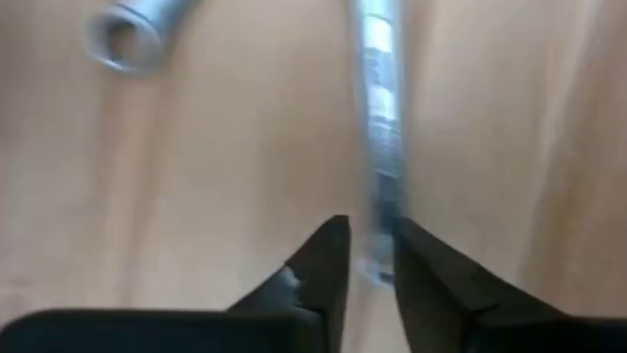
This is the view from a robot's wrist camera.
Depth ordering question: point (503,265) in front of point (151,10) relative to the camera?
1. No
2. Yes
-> 1
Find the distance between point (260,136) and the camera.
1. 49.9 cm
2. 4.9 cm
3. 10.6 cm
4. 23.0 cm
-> 3
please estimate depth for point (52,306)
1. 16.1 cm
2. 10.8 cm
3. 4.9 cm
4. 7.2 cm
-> 2
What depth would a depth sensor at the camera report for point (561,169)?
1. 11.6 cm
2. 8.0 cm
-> 1
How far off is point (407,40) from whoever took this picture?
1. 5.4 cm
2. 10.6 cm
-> 2
